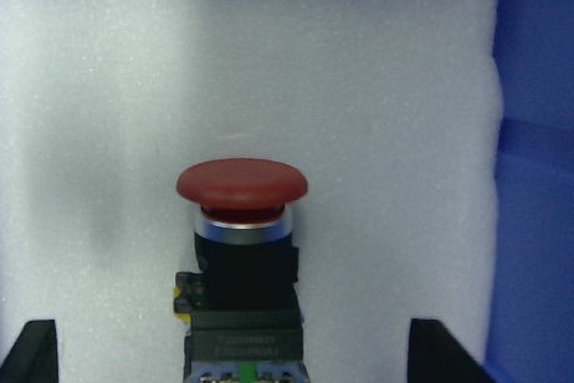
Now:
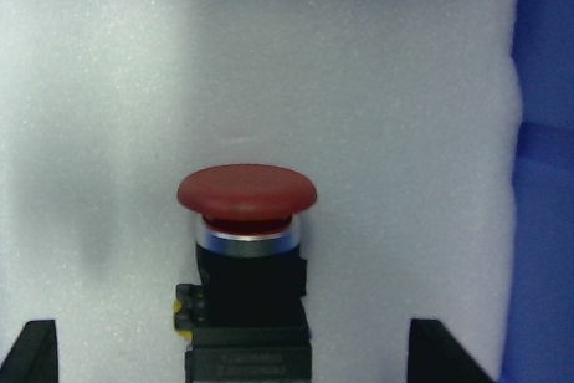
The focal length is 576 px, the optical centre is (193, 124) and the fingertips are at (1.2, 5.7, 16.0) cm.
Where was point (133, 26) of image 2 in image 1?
[135, 28]
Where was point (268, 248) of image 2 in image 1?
[262, 236]
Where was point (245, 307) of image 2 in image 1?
[241, 292]
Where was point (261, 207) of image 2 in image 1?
[255, 196]
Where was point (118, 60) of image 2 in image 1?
[121, 60]
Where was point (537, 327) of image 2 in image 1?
[519, 316]
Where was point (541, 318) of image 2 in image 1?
[522, 307]
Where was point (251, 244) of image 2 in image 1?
[246, 232]
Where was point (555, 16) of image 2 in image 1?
[532, 19]
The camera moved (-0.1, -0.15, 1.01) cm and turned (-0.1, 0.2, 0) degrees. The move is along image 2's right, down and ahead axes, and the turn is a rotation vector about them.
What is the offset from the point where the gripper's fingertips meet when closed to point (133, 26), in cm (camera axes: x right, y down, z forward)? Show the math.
Same point in image 1: (135, 28)
Lens distortion: small
Without the rotation = (135, 28) rotated by (0.1, -0.2, 0) degrees = (133, 27)
Disparity in y = 27 - 26 = 1 px, too small to triangulate
Depth ≈ 17.6 cm
Right of the camera = (x - centre x) · depth / focal length = (133 - 193) · 17.6 / 576 = -1.8 cm
Down from the camera = (y - centre y) · depth / focal length = (26 - 124) · 17.6 / 576 = -3.0 cm
Offset = (right, down, depth) - fingertips = (-1.8, -3.0, 17.6) - (1.2, 5.7, 16.0) = (-3.0, -8.7, 1.6) cm
Between the fingers? no
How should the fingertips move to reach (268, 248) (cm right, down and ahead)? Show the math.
Same point in image 1: (262, 236)
Lens distortion: small
Without the rotation = (262, 236) rotated by (0.1, -0.2, 0) degrees = (260, 235)
Disparity in y = 235 - 248 = -13 px
Pixels from centre = 235 - 124 = 111 px
Depth = (focal length · move down - pixels from centre · move ahead) / disparity = (576 · (-0.15) - 111 · 1.01) / (-13) = (-86.4 - 112.11) / (-13) = -198.51 / (-13) = 15.3 cm
Right of the camera = (x - centre x) · depth / focal length = (268 - 193) · 15.3 / 576 = 2.0 cm
Down from the camera = (y - centre y) · depth / focal length = (248 - 124) · 15.3 / 576 = 3.3 cm
Offset = (right, down, depth) - fingertips = (2.0, 3.3, 15.3) - (1.2, 5.7, 16.0) = (0.8, -2.4, -0.7) cm
Between the fingers? no
